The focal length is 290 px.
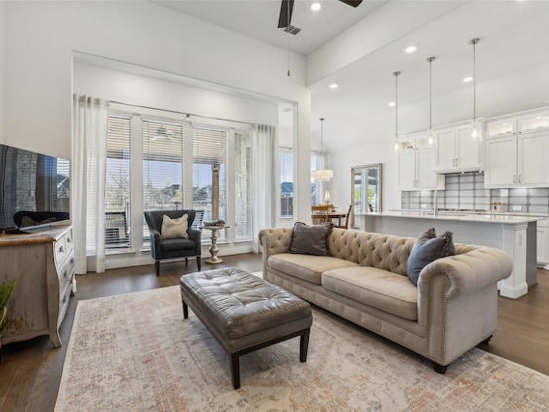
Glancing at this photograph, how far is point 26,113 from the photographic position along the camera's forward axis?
3234 mm

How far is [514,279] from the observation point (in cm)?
333

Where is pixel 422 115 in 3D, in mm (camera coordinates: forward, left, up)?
(6598, -3448, 2114)

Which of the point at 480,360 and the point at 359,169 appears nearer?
the point at 480,360

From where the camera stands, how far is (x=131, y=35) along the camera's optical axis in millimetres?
3840

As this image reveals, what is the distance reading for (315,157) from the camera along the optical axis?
9.67 meters

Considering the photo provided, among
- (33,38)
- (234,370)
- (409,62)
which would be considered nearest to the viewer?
(234,370)

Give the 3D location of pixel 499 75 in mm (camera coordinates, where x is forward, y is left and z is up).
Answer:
(5056, -4046, 2341)

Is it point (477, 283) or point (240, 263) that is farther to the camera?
point (240, 263)

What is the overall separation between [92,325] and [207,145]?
3936 mm

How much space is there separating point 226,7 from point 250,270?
3.90 meters

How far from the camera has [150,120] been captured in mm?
5256

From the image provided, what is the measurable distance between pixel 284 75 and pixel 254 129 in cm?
146

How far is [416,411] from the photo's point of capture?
5.18 feet

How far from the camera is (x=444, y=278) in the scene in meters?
1.86

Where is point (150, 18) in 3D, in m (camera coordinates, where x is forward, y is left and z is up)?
(3.95, 1.70, 2.56)

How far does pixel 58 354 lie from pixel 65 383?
48 centimetres

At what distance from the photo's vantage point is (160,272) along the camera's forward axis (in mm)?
4645

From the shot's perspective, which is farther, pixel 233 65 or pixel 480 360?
pixel 233 65

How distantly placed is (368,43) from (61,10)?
3.93 m

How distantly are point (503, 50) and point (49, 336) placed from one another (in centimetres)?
646

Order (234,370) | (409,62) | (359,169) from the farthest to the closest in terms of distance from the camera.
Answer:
1. (359,169)
2. (409,62)
3. (234,370)

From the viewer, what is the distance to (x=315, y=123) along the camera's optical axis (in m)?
8.29
